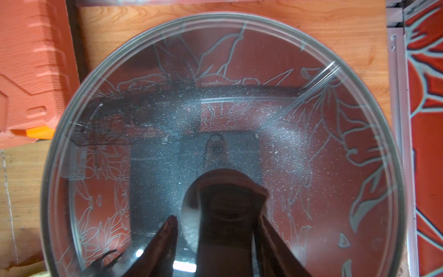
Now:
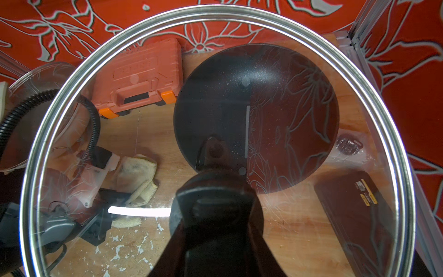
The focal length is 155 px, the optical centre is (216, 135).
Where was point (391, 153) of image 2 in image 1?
moved
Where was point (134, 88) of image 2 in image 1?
out of view
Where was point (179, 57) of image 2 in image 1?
[55, 26]
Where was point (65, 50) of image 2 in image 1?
out of view
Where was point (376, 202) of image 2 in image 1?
out of view
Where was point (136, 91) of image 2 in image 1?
out of view
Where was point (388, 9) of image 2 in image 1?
out of view
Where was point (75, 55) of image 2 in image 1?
out of view
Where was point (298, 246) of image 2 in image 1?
out of view
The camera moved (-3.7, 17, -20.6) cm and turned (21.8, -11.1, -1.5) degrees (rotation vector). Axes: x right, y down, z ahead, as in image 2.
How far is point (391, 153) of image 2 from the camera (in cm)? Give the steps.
Match in image 1: it moved, so can't triangulate
Estimated depth ≈ 11.5 cm
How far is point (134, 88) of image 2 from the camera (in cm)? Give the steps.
Match in image 1: out of view, so can't triangulate
Estimated depth ≈ 43.3 cm
